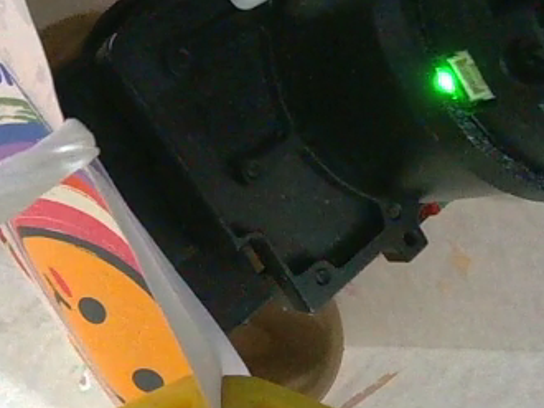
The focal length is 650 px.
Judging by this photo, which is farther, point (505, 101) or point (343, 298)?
point (343, 298)

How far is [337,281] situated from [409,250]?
0.057 ft

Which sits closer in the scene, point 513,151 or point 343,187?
point 513,151

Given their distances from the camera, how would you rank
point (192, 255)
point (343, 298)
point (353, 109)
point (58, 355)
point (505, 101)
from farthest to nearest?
point (343, 298) → point (58, 355) → point (192, 255) → point (353, 109) → point (505, 101)

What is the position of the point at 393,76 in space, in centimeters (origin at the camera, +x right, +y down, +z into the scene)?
(1.7, -1.9, 9.5)

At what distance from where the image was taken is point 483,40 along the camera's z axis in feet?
0.266

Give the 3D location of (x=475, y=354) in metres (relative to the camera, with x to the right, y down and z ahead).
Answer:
(0.126, 0.093, 0.419)

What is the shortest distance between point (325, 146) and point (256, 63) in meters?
0.020

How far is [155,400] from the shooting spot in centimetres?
8.2

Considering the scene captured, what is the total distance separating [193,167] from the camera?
4.41 inches

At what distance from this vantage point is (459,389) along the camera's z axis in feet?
1.342

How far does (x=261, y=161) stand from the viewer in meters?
0.117

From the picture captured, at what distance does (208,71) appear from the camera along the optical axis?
114mm

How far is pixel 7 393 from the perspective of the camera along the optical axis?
29.3cm

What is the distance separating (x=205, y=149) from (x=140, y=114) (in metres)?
0.013

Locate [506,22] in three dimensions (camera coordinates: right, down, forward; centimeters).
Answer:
(2.8, -2.2, 7.8)

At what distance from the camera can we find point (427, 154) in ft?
0.336

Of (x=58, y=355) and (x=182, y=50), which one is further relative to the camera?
(x=58, y=355)

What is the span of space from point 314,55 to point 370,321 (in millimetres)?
301

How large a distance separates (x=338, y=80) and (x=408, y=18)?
20mm

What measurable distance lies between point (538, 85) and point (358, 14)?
2.9 centimetres

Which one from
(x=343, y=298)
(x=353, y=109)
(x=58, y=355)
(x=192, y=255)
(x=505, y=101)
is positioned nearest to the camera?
(x=505, y=101)

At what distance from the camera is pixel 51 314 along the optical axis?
308mm
